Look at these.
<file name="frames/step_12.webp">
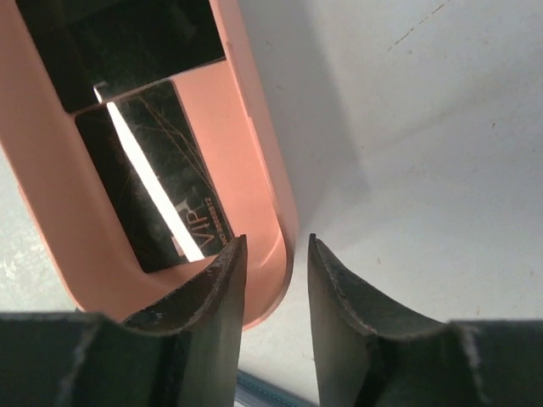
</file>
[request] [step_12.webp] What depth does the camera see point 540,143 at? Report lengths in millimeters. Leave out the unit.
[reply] 150
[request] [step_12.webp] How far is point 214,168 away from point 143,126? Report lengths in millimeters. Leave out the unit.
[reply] 37
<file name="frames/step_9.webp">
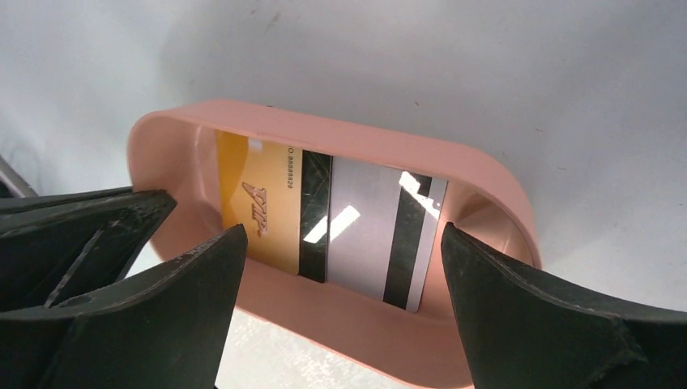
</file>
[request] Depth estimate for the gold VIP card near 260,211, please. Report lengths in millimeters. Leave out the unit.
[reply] 191
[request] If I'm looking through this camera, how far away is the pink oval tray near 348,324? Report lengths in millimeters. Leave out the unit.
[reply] 179
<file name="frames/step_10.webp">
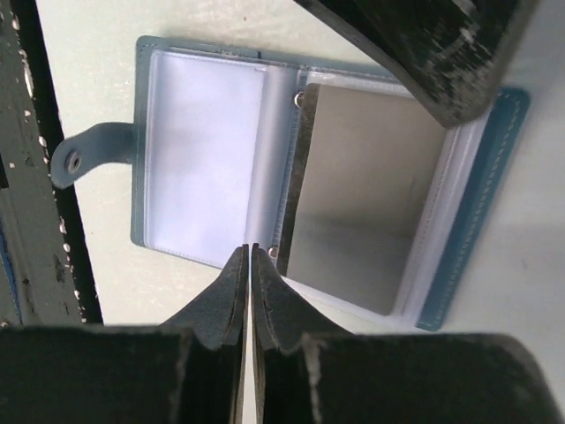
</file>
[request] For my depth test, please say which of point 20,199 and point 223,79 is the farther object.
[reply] point 20,199
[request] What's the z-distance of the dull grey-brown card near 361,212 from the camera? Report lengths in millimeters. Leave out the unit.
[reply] 159
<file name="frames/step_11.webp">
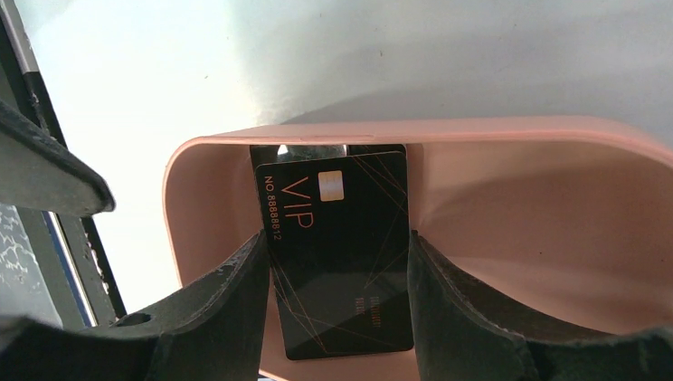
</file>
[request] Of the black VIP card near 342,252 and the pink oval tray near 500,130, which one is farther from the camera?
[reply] black VIP card
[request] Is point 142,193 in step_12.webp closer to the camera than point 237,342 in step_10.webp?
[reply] nope
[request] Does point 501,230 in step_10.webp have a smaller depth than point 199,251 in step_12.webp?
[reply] yep
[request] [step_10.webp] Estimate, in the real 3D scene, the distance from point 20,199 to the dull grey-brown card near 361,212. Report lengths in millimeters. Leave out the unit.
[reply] 212
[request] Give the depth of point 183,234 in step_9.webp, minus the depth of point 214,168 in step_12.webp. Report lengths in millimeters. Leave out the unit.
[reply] 34
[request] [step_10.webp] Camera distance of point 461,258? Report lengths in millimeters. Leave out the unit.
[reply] 163
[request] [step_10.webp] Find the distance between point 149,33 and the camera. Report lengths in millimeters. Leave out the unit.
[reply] 173
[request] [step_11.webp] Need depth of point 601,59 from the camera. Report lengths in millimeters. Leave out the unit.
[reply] 110
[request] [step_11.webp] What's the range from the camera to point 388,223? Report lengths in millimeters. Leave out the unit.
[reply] 148
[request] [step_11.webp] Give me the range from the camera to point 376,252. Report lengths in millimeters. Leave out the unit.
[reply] 151
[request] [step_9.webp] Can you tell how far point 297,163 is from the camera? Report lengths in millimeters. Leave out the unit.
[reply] 173
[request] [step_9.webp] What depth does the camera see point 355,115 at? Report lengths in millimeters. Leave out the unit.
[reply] 172
